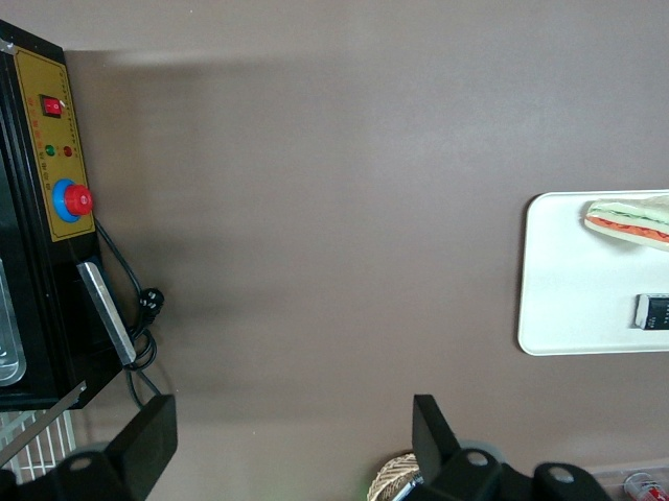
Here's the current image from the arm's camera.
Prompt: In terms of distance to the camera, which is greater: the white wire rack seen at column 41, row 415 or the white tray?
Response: The white tray.

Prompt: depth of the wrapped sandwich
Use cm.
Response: ~51.3 centimetres.

